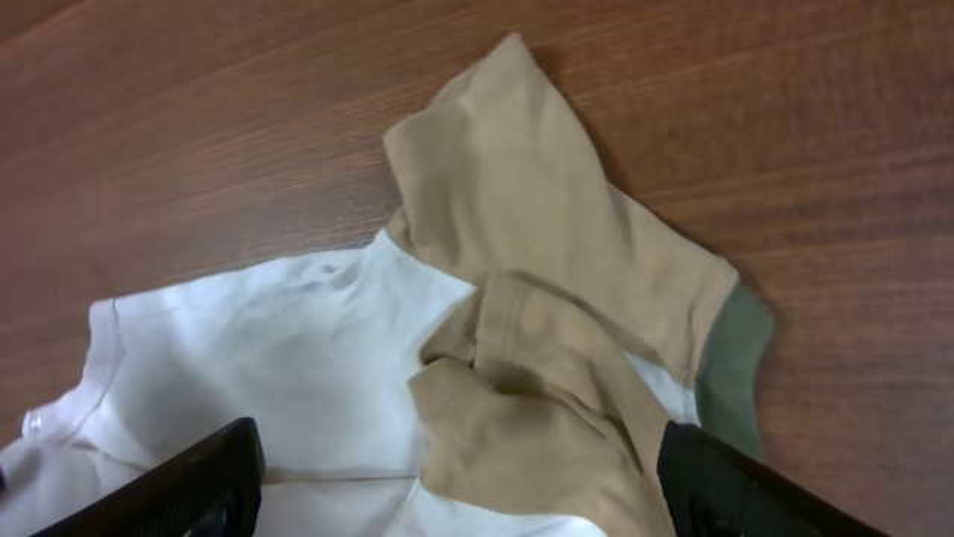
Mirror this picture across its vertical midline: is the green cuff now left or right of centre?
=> left
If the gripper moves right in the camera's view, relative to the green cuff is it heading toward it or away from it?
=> toward it
